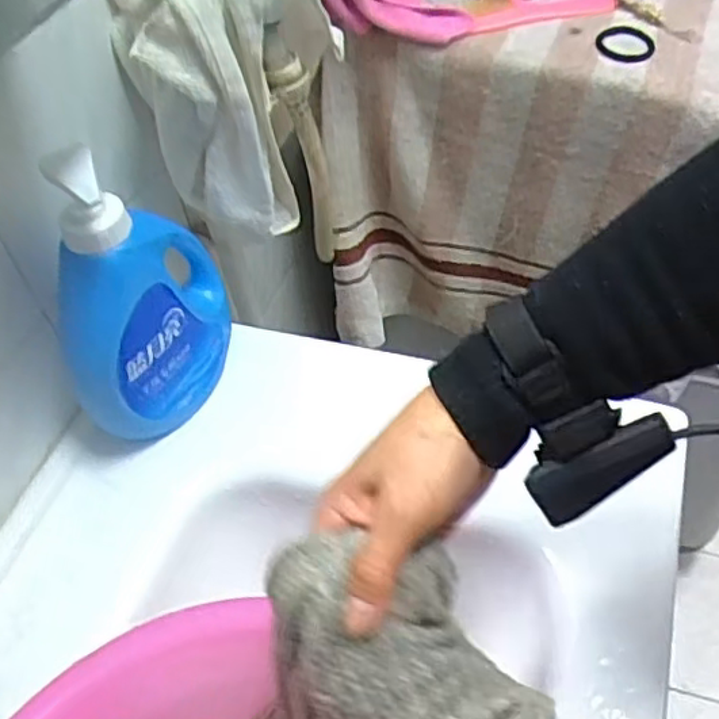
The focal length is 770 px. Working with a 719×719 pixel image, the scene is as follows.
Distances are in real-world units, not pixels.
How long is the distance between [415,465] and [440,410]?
0.029 meters

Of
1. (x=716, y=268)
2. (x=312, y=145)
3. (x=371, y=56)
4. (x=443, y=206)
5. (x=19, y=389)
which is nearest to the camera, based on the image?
(x=716, y=268)

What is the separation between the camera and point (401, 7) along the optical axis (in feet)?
2.370

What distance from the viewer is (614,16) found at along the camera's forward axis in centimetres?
75.9

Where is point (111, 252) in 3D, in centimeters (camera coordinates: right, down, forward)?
(-16.4, -7.1, 51.0)

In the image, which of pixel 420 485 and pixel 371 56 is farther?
pixel 371 56

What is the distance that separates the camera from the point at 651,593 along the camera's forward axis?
20.35 inches

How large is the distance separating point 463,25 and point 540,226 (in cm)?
22.4

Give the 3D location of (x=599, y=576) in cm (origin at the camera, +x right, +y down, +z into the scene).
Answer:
(16.4, 14.8, 53.0)

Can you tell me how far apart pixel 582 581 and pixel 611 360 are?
9.48 inches

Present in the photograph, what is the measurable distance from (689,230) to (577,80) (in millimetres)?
432

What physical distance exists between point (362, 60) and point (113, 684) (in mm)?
586

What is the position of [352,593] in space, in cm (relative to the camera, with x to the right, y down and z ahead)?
(-0.3, 10.4, 34.7)

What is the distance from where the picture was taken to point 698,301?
12.94 inches

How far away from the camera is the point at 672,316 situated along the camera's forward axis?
334 mm

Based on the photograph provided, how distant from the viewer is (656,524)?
527 mm

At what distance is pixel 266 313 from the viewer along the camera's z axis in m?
0.863

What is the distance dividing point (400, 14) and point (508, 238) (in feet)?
0.892

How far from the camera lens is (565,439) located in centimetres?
35.4

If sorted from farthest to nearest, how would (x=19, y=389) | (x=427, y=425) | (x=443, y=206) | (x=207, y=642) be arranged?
1. (x=443, y=206)
2. (x=19, y=389)
3. (x=207, y=642)
4. (x=427, y=425)

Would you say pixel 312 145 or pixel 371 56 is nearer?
pixel 312 145

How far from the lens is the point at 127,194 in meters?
0.665

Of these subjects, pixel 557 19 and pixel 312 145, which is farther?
pixel 557 19
